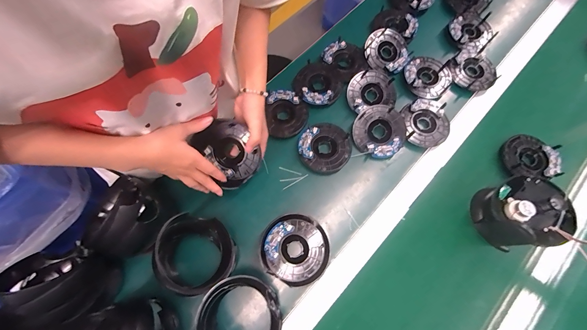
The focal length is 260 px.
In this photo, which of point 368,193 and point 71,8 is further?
point 368,193

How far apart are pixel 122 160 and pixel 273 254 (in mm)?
266

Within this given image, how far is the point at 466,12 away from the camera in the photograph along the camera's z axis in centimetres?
63.1

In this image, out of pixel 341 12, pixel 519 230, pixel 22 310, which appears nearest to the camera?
pixel 22 310

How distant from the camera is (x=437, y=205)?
21.96 inches

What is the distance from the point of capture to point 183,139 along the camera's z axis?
373mm

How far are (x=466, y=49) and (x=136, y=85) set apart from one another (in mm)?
668

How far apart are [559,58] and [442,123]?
51.6cm

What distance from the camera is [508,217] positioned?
421 millimetres

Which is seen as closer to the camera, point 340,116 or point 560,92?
point 340,116

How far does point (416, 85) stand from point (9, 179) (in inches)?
29.17

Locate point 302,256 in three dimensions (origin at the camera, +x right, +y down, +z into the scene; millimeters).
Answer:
(15, 159, 453)

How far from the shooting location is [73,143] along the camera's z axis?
30.5 centimetres

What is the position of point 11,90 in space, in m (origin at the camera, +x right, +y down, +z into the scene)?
(-0.197, -0.052, 0.184)

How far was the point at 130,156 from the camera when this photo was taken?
33.1 cm

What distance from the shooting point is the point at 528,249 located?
0.453m

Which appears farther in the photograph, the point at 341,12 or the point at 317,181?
the point at 341,12

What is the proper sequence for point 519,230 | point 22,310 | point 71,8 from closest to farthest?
point 71,8 < point 22,310 < point 519,230

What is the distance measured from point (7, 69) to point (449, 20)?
2.530ft

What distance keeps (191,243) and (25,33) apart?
375mm

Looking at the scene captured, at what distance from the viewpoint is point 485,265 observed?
471mm

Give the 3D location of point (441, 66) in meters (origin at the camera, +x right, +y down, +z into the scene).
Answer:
(0.328, -0.219, 0.585)

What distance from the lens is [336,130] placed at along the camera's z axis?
529mm
